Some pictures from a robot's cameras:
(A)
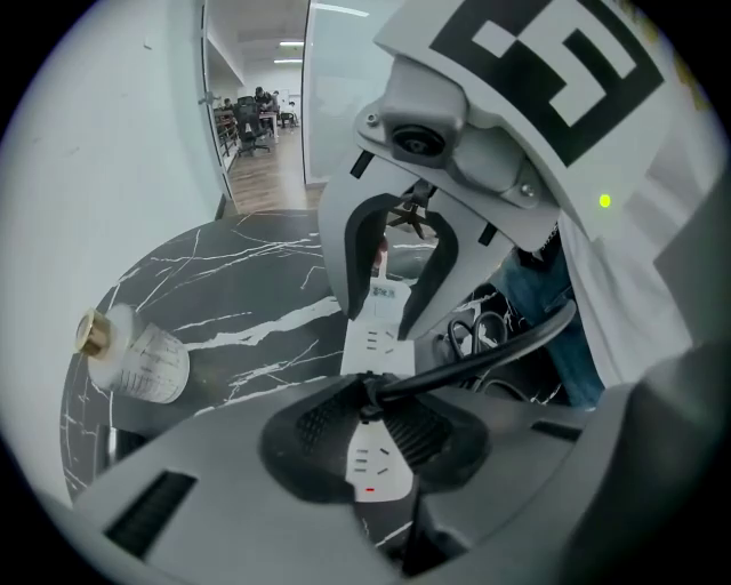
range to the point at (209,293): 157 mm.
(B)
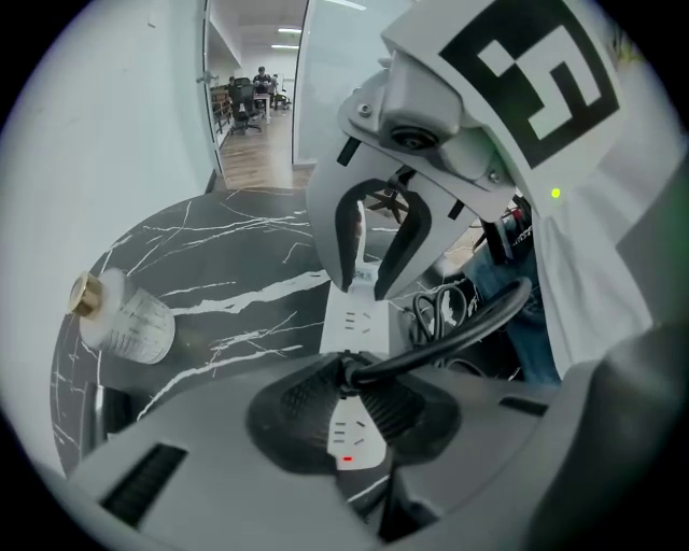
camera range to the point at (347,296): 160 mm.
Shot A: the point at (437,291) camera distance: 109 mm.
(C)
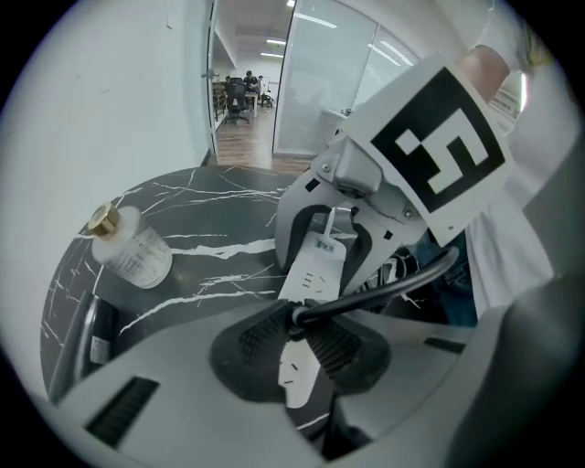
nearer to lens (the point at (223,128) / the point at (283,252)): The point at (283,252).
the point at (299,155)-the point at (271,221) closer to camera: The point at (271,221).
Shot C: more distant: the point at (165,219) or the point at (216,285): The point at (165,219).
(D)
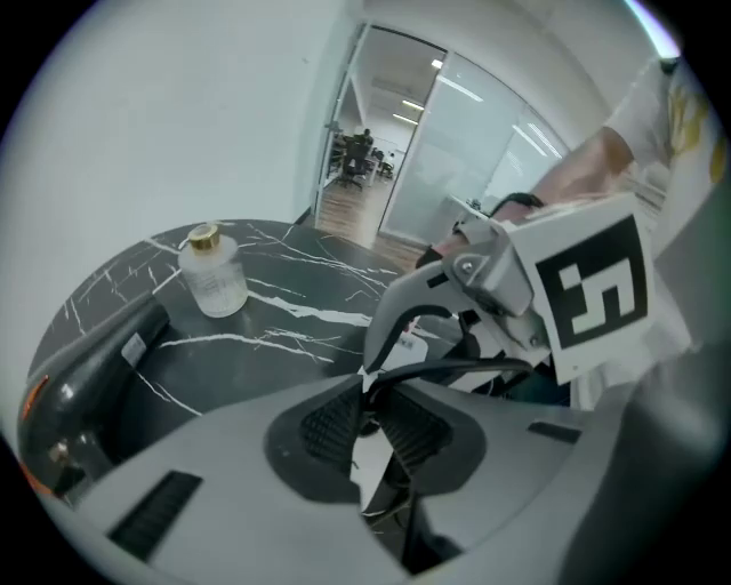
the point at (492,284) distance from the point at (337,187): 3794 mm.
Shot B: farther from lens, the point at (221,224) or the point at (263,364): The point at (221,224).
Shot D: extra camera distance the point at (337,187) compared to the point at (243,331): 2976 mm.
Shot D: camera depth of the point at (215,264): 133 mm.
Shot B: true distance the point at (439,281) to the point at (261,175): 1993 mm.
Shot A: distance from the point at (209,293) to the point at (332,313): 148 mm.
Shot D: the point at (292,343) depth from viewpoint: 180 mm.
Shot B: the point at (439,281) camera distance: 215 mm.
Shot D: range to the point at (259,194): 792 mm.
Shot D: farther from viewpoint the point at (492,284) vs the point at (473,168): The point at (473,168).
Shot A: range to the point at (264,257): 199 mm.
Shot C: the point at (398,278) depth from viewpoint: 185 mm.
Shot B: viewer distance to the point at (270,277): 169 mm.
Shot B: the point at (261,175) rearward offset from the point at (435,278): 1279 mm.
